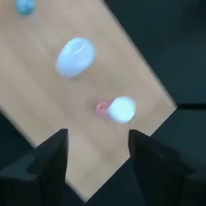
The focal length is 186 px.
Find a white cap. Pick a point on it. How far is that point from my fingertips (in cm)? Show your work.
Where the fingertips would meet: pixel (99, 137), depth ≈ 11.0 cm
White cap: pixel (121, 108), depth ≈ 19.6 cm
Forward = object depth − fingertip depth = 19.6 − 11.0 = 8.6 cm
Right of the fingertips ≈ 3.1 cm
Down from the fingertips ≈ -1.5 cm
Total distance = √(forward² + right² + down²) = √(8.6² + 3.1² + (-1.5)²) = 9.3 cm
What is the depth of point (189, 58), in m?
0.356
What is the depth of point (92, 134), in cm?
25.1
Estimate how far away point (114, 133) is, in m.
0.261
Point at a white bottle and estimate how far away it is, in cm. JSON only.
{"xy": [75, 57], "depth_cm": 18.2}
